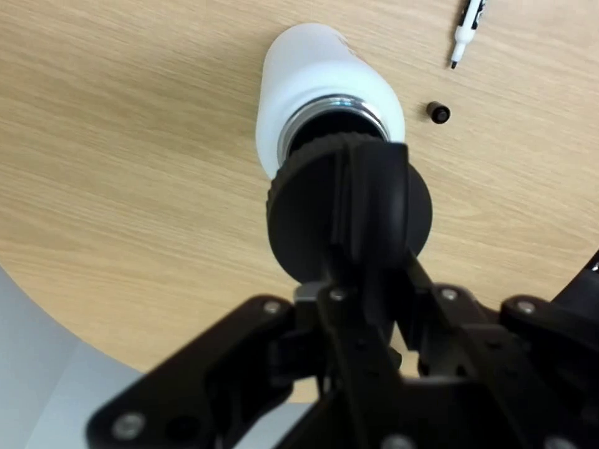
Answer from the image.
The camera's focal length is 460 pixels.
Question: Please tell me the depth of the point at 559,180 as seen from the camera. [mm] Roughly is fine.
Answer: 520

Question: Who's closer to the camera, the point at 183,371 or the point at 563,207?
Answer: point at 183,371

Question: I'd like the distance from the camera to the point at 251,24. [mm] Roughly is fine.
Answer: 424

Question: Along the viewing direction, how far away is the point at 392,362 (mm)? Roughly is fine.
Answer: 93

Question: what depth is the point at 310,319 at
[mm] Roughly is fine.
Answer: 124

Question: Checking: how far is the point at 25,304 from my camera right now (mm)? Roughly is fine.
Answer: 740

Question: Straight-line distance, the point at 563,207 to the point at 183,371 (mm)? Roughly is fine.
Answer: 553

